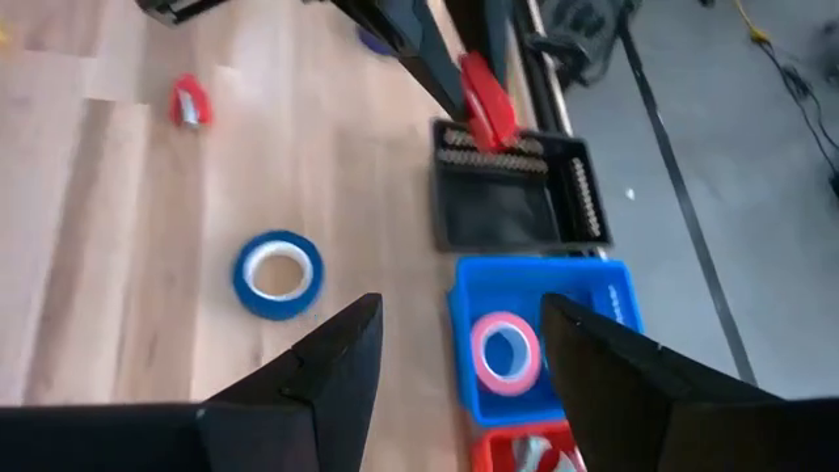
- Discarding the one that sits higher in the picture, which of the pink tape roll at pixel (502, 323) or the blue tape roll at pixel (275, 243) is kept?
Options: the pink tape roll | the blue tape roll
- the pink tape roll
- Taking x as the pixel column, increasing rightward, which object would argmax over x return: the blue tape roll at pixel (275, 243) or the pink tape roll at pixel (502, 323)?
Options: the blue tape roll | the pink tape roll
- the pink tape roll
